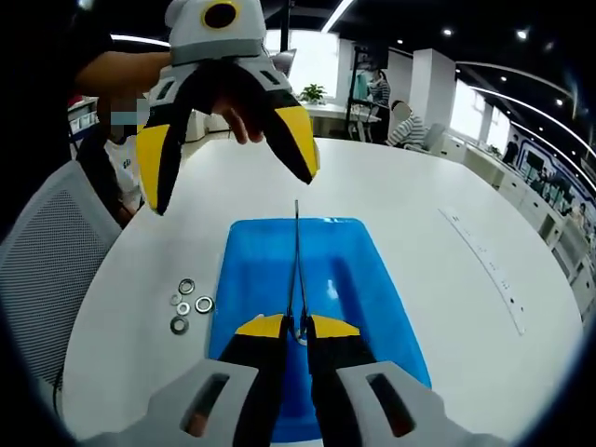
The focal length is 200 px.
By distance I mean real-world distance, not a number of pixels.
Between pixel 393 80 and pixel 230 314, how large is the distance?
15.684 feet

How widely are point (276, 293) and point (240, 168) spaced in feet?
1.038

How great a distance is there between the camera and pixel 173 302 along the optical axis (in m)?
0.153

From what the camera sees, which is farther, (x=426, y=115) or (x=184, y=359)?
(x=426, y=115)

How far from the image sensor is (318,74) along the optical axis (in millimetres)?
3051

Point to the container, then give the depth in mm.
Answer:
(363,290), 158 mm

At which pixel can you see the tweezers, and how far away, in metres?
[296,252], 0.193 metres

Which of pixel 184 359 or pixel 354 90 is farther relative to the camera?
pixel 354 90

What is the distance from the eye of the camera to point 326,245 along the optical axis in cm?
19.7

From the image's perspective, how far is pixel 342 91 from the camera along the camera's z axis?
10.740 ft

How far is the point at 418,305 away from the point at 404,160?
540mm

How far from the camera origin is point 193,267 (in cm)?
18.9

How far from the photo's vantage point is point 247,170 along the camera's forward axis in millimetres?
392

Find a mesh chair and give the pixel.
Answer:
(47, 270)

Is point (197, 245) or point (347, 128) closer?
point (197, 245)

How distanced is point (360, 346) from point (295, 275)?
12.5 centimetres

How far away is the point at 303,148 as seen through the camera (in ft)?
0.311

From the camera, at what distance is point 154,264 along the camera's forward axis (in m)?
0.185

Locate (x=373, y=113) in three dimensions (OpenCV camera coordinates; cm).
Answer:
(84.0, -129.4, 184.1)

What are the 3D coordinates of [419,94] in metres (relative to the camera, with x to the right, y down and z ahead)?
(2.418, -2.683, 2.734)
